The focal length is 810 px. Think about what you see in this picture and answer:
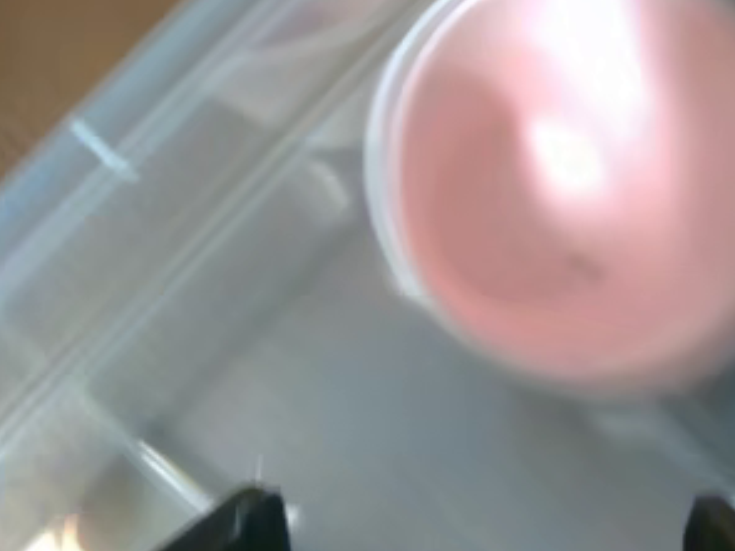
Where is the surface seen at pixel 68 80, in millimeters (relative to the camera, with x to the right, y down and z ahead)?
(-80, -53, 229)

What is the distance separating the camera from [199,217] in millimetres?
228

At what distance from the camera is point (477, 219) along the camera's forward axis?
0.712 ft

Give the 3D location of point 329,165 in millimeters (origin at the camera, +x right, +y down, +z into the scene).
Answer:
(-10, -31, 229)

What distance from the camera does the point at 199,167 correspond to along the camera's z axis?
0.229 meters

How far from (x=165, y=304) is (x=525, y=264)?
0.098m

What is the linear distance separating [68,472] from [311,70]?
127 mm

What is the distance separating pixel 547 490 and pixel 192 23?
16.4 cm

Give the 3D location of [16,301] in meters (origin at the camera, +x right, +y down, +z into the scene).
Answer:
(-0.092, 0.007, 0.227)

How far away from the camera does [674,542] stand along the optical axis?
0.739ft

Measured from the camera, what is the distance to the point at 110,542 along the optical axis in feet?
0.739

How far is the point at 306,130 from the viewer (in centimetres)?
22.9

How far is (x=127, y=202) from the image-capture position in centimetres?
22.8

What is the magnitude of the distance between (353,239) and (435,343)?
0.122 feet

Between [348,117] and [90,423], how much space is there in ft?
0.354

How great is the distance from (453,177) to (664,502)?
11.2 cm

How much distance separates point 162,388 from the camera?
227 mm

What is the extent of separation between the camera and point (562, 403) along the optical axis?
0.227 meters
